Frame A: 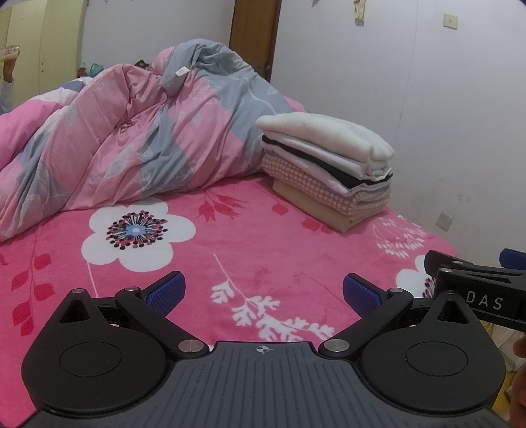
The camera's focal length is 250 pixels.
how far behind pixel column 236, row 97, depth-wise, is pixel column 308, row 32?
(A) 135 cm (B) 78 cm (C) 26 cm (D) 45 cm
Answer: B
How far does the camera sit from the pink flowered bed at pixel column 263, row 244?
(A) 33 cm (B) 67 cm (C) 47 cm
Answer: C
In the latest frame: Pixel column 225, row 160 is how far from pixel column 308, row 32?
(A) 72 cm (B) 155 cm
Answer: B
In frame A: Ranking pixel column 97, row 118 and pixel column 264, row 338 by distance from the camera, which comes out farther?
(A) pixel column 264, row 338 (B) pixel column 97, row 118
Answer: B
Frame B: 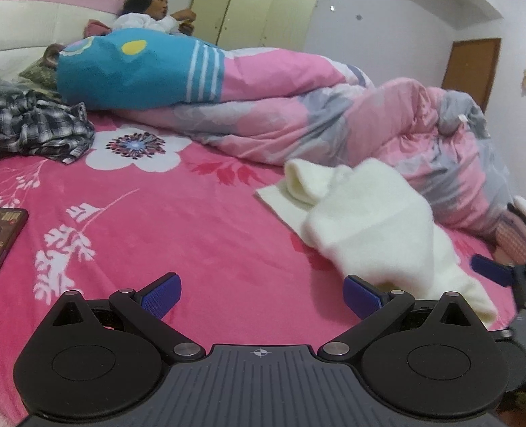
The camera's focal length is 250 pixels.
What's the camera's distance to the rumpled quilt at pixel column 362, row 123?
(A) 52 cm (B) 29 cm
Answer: A
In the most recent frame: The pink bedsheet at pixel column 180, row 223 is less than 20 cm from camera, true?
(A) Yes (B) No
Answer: B
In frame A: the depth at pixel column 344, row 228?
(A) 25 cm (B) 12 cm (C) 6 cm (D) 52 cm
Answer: D
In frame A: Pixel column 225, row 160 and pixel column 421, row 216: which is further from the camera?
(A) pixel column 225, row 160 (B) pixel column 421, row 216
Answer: B
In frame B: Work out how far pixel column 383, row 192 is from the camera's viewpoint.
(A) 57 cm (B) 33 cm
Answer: B
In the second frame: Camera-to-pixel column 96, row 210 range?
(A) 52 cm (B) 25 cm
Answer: B
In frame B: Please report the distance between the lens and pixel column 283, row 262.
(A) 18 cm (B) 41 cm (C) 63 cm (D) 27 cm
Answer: D
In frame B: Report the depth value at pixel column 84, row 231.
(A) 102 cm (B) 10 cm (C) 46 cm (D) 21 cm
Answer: D
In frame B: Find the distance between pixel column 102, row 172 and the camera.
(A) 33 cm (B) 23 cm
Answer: A
